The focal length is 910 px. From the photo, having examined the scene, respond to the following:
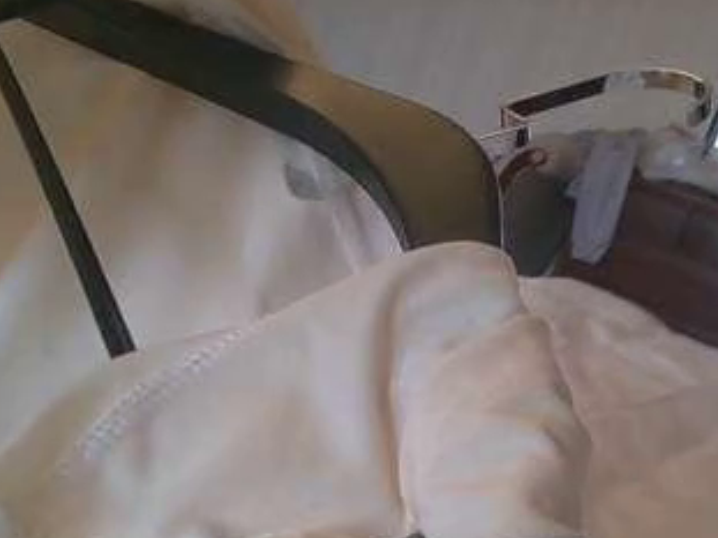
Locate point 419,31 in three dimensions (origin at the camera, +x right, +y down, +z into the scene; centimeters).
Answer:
(28.2, -107.9, 423.8)

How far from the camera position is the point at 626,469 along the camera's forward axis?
781 mm

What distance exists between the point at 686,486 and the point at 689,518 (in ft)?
0.285

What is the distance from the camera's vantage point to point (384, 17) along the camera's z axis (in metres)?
4.350

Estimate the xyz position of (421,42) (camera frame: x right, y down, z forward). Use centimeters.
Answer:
(29.2, -102.5, 422.9)

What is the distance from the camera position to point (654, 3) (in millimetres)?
3615

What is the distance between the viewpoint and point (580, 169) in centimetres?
321.8

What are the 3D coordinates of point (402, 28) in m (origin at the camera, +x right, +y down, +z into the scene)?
(0.211, -1.100, 4.289)

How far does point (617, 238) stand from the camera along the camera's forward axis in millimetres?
3178

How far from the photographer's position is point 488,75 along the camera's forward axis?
158.52 inches

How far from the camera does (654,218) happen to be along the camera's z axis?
310.4 cm

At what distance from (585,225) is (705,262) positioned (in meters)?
0.438

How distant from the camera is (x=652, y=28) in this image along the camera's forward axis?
3616mm

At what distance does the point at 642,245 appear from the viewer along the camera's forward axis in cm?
312.1
